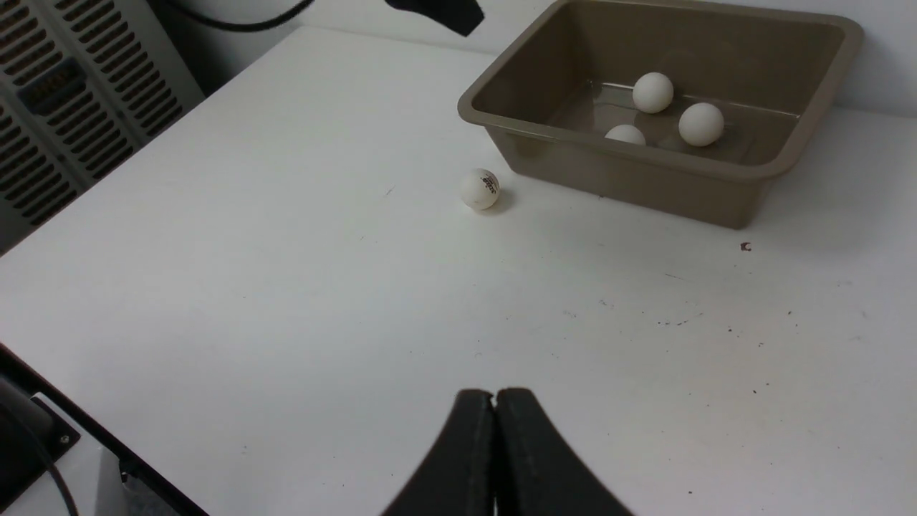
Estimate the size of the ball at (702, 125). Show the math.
True size: about 4.0 cm
Opposite edges: (686, 109), (716, 139)
Size in the image = sqrt((716 - 686)^2 + (139 - 109)^2) = 42 px
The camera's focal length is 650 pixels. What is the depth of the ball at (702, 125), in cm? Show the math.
Distance = focal length * true size / size in the image = 650 * 4.0 / 42 = 61.9 cm
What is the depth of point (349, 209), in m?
0.70
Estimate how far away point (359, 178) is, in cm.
73.0
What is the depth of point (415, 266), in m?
0.62
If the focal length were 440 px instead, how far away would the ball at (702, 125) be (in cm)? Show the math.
Distance = focal length * true size / size in the image = 440 * 4.0 / 42 = 41.9 cm
